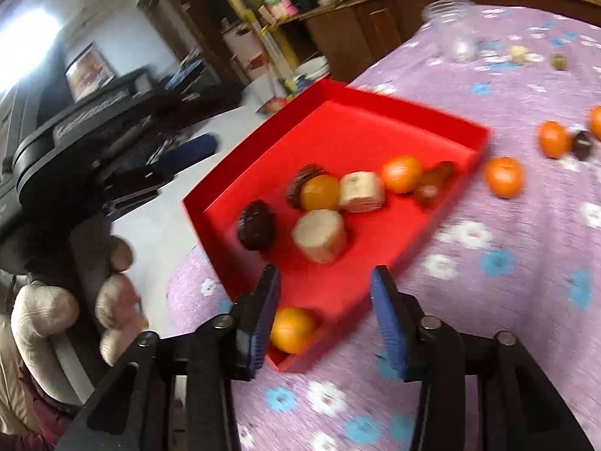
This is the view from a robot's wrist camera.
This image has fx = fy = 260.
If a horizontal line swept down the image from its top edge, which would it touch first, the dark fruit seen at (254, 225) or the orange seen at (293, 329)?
the dark fruit
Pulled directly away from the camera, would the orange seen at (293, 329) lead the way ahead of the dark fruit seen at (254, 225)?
no
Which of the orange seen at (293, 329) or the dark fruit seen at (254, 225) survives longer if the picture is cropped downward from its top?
the orange
